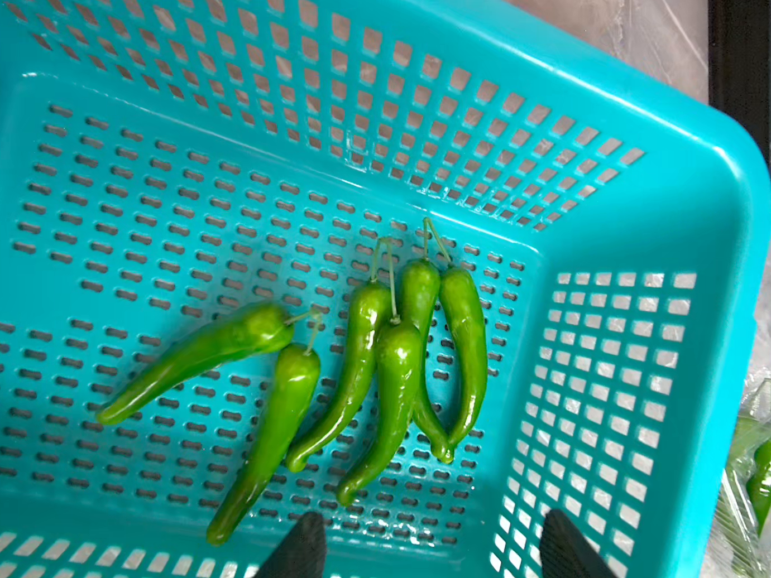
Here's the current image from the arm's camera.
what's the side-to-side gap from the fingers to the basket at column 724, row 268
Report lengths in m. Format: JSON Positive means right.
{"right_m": 0.110}
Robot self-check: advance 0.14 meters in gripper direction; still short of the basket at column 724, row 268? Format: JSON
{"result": false}
